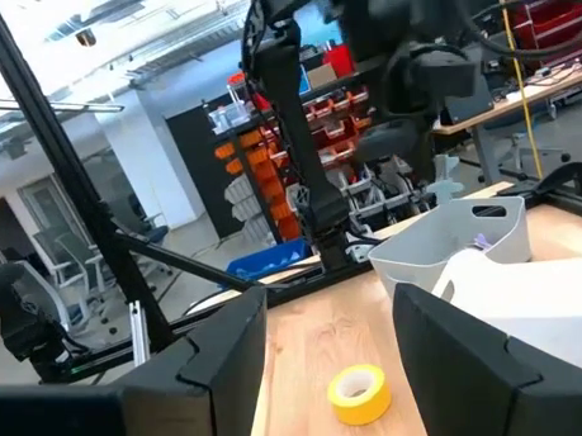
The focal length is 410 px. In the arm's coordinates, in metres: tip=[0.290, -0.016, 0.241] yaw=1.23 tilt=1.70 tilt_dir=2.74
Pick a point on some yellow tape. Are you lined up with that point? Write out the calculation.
Yellow tape: pixel (359, 397)
Spot straight below the gripper: below the image
Error right in the image ~ -0.025 m
Error up in the image ~ 0.256 m
Image right, in the arm's axes = (cos(yaw), sin(yaw)) = (cos(1.23), sin(1.23)) = (0.334, 0.942)
Image up, in the arm's axes = (-sin(yaw), cos(yaw)) = (-0.942, 0.334)
Move = error right * image right + error up * image up = -0.025 * (0.334, 0.942) + 0.256 * (-0.942, 0.334) = (-0.250, 0.062) m
New position = tip + move = (0.290, -0.016) + (-0.250, 0.062) = (0.040, 0.046) m
Length of the move = sqrt((-0.250)**2 + 0.062**2) = 0.258 m
Lined up (within 0.02 m)? 0.258 >= 0.02, so no
